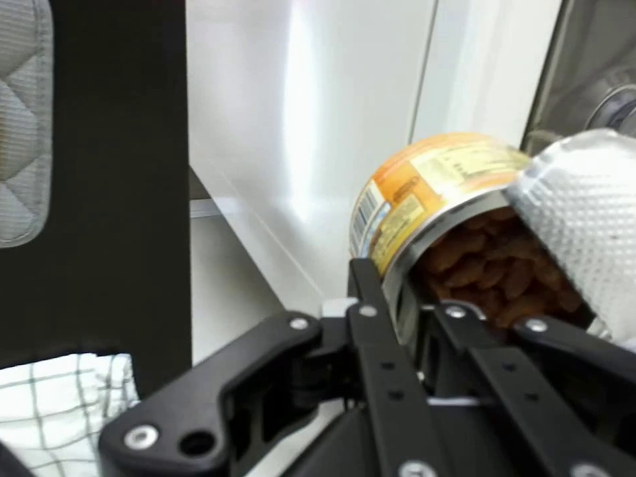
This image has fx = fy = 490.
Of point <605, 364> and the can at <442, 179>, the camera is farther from the can at <442, 179>.
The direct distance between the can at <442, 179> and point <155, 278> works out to 34.8 centimeters.
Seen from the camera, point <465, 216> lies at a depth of 14.5 centimeters.
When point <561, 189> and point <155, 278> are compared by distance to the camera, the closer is point <561, 189>.
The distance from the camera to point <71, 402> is 42.6 centimeters.
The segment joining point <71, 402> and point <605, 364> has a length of 44.4 centimeters.
